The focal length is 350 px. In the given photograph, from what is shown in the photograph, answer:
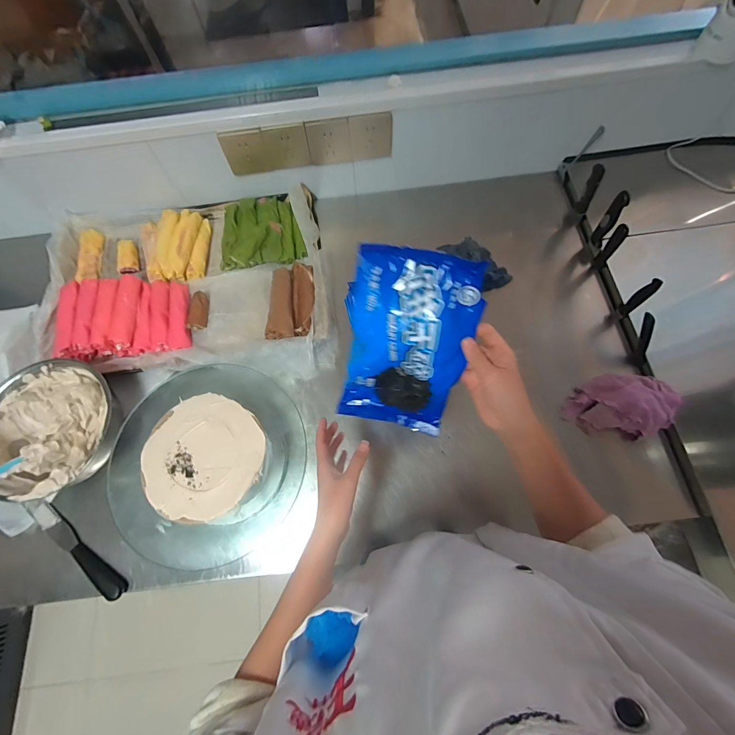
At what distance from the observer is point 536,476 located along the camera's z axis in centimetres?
38.5

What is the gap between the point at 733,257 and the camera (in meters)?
0.839

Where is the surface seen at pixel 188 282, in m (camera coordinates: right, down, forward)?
(-0.394, -0.187, 0.767)

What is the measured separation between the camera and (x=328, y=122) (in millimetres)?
688

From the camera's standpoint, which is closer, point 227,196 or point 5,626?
point 227,196

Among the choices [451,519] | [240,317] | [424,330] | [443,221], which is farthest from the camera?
[443,221]

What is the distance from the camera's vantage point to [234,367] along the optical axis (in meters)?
0.643

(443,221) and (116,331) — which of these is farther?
(443,221)

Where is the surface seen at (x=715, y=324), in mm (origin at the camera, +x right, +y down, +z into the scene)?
(952, -119, 953)

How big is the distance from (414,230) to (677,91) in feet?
2.144

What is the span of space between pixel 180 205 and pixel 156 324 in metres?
0.292

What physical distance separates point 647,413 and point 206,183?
3.232ft

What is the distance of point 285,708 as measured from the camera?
0.230 m

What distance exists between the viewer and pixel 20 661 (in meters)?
1.153

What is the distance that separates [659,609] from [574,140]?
964mm

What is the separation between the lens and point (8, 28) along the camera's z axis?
59.91 inches

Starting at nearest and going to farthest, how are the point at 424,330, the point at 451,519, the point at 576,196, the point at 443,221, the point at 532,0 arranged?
1. the point at 424,330
2. the point at 451,519
3. the point at 576,196
4. the point at 443,221
5. the point at 532,0

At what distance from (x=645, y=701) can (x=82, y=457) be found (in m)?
0.752

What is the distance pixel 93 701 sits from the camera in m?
1.176

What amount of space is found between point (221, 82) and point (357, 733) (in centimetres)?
126.3

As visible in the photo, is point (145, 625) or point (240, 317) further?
point (145, 625)

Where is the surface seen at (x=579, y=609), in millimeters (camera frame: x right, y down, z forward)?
(139, 159, 229)

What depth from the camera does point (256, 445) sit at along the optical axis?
55.9 cm
